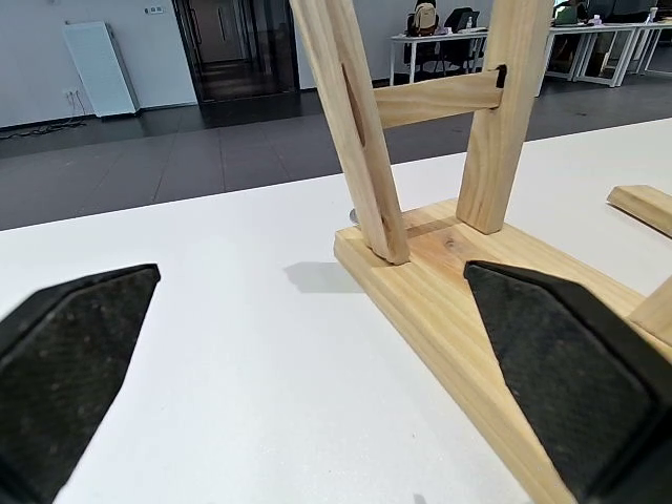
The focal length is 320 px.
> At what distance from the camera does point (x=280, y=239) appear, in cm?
35.9 cm
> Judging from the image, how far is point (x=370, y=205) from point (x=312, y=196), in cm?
21.7 cm
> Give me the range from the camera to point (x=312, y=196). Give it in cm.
44.9 cm
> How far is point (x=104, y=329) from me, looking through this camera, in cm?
7.3 cm
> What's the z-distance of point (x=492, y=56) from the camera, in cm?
24.3 cm
